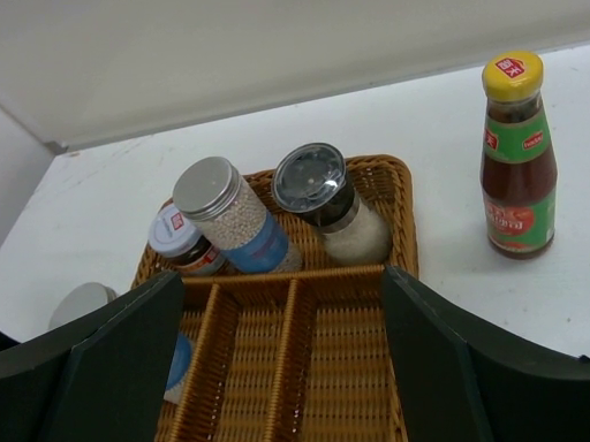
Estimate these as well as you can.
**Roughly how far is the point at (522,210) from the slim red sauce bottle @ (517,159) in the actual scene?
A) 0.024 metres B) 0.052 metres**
B

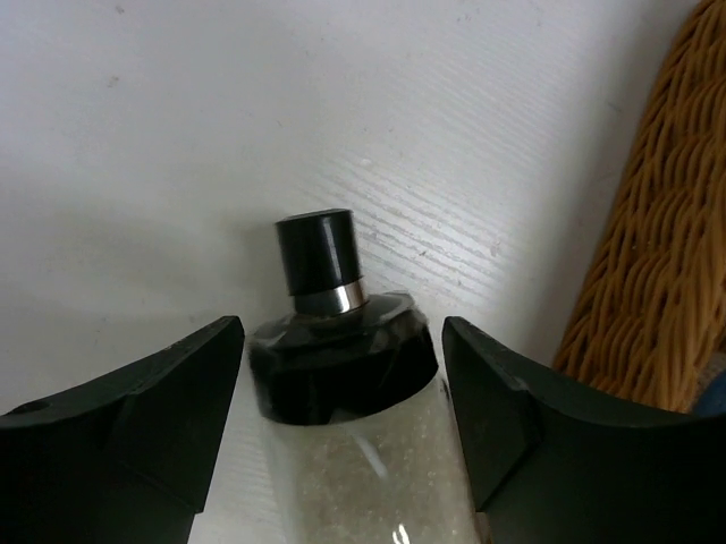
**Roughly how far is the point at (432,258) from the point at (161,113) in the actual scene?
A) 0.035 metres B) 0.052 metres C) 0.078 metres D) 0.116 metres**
D

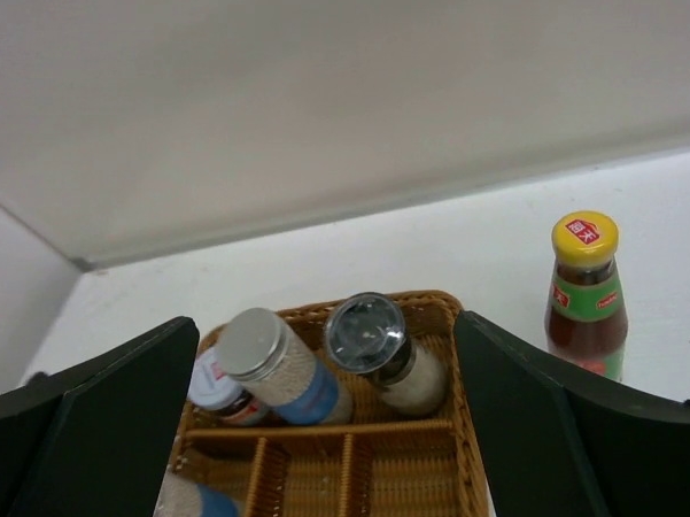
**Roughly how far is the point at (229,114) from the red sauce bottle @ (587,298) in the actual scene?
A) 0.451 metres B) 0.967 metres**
A

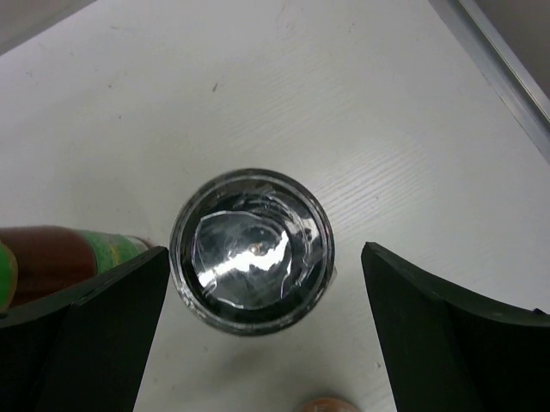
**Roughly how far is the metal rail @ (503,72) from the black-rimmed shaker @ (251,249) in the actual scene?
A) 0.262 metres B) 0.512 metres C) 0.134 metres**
A

